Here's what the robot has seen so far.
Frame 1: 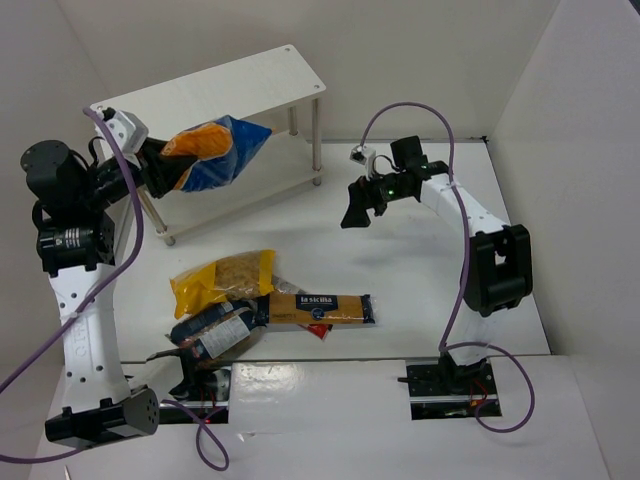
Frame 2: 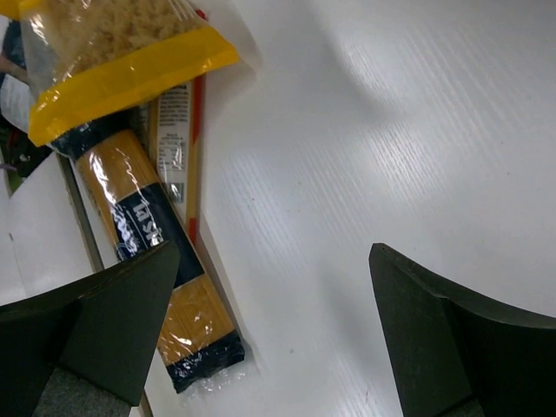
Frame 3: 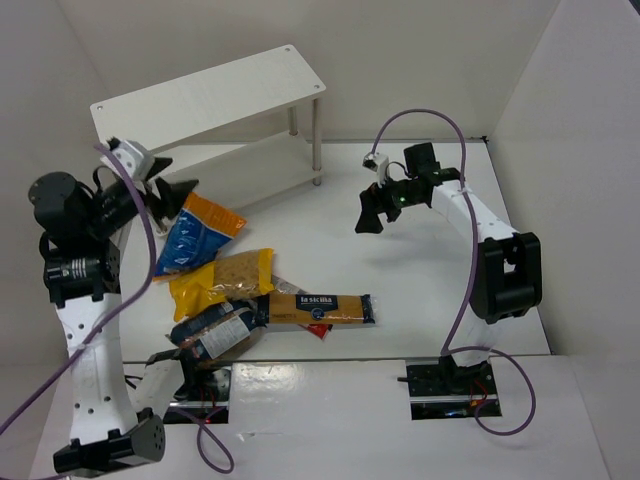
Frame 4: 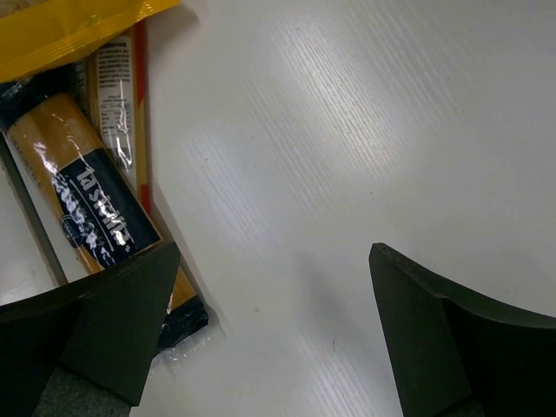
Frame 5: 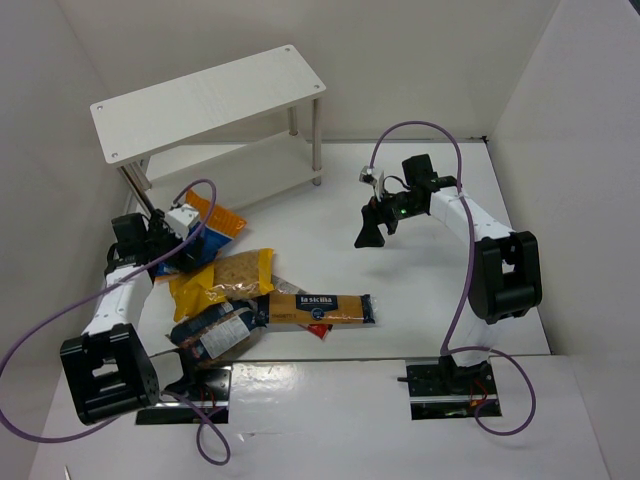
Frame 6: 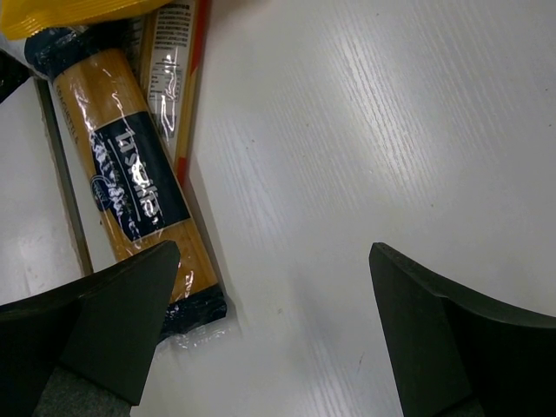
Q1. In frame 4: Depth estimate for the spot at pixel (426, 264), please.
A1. 251 mm

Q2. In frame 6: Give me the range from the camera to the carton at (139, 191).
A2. 286 mm

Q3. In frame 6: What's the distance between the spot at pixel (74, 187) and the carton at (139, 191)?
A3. 145 mm

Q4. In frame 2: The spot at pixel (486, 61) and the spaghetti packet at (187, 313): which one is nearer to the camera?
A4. The spot at pixel (486, 61)

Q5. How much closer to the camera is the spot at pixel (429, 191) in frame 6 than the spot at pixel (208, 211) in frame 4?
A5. 79 mm

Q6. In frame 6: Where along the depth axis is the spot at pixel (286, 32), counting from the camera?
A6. 283 mm

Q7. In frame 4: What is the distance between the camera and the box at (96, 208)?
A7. 304 mm

